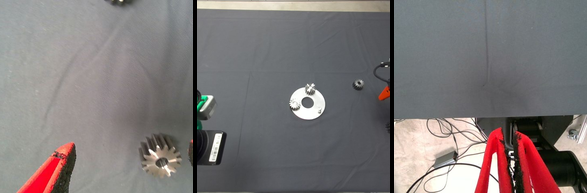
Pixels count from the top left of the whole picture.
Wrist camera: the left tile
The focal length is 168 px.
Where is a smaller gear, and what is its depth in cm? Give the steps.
Pixel: (160, 155)
Opposite edges: (155, 134), (164, 176)
Apparent size = √((164 − 155)² + (176 − 134)²) = 43 px
True size ≈ 5.5 cm
Distance from the camera = focal length × true size ÷ apparent size = 168 × 5.5 ÷ 43 = 21.5 cm
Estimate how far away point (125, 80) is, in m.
0.195
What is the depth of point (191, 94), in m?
0.203
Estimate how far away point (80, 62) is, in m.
0.188
